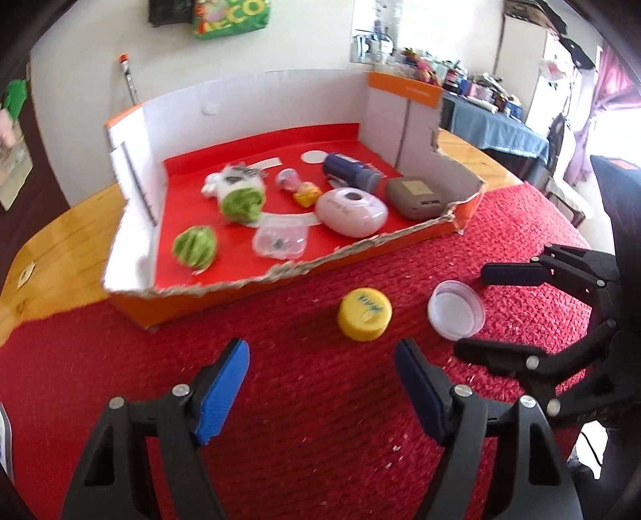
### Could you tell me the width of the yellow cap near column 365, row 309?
about 29 mm

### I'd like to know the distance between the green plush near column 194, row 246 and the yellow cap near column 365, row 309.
about 110 mm

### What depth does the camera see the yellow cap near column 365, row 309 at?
about 135 mm

